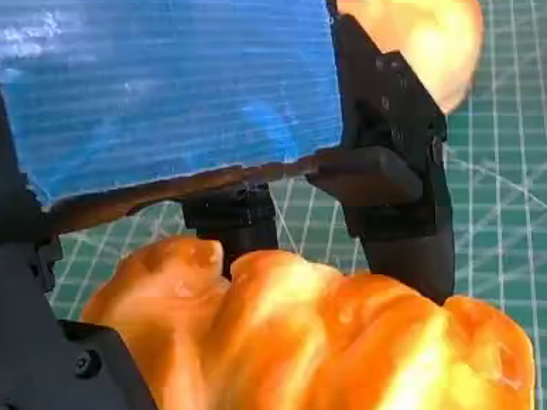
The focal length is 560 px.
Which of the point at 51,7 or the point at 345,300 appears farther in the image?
the point at 345,300

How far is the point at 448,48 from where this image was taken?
0.199m

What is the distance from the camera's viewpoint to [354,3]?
8.15 inches

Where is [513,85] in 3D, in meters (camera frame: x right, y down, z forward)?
(0.101, -0.050, 0.227)

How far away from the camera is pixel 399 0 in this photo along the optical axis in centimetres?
20.2

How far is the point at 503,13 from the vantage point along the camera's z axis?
0.261m

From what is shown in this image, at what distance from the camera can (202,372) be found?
0.111m

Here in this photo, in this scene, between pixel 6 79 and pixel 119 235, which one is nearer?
pixel 6 79

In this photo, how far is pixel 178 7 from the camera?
0.070 meters

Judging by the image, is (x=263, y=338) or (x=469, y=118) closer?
(x=263, y=338)

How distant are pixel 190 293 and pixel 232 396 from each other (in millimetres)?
25

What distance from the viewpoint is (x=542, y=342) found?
0.153 metres

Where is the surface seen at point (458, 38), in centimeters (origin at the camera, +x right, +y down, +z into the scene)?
(6.7, -6.0, 20.0)

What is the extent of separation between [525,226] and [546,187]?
0.065ft

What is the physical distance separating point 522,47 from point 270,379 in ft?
0.669

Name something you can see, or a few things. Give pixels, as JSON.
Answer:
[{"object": "elongated bread", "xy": [331, 400]}]

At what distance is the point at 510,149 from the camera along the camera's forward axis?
204mm
